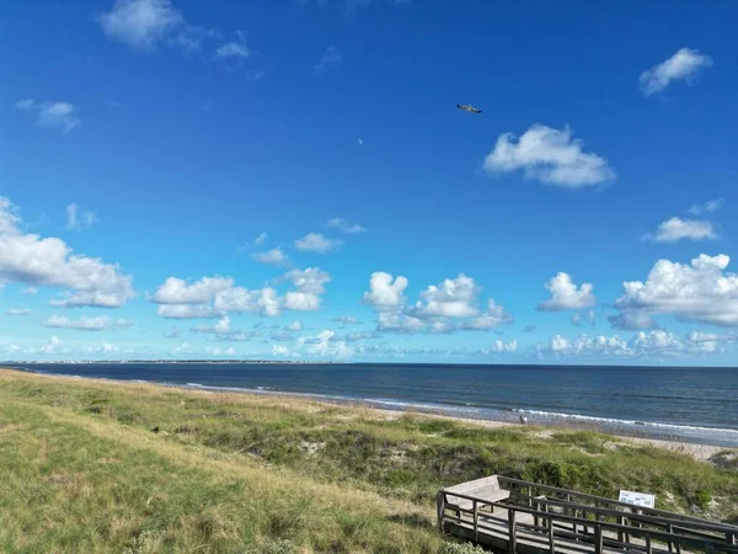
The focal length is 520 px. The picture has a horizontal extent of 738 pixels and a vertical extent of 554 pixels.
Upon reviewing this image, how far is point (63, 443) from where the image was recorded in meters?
21.0

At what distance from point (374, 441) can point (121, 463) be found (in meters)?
11.5

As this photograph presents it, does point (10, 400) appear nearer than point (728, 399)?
Yes

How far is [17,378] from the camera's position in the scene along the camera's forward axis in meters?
67.8

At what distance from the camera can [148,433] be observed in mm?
27484

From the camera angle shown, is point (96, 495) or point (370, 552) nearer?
point (370, 552)

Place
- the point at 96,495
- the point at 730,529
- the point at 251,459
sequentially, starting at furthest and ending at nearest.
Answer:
the point at 251,459 > the point at 96,495 > the point at 730,529

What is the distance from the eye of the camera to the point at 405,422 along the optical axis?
33.2 metres

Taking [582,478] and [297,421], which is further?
[297,421]

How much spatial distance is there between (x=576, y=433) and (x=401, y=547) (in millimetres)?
21170

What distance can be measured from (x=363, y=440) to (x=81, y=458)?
12347mm

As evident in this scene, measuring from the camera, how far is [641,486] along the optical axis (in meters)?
18.7

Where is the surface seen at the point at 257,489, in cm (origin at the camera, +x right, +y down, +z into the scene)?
(-322, 615, 1517)

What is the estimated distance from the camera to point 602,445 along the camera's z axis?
86.3 feet

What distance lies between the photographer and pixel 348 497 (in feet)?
52.2

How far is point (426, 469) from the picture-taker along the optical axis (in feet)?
72.1

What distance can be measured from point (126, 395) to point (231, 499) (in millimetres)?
38360

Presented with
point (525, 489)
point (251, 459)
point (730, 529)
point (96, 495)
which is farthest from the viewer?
point (251, 459)

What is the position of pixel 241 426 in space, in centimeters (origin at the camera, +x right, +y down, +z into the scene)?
(-731, 859, 3009)

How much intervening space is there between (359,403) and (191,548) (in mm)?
46877

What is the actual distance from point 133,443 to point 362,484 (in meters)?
9.73

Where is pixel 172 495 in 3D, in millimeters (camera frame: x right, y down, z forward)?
(-5484, 6103, 14641)

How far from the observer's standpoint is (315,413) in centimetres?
3769
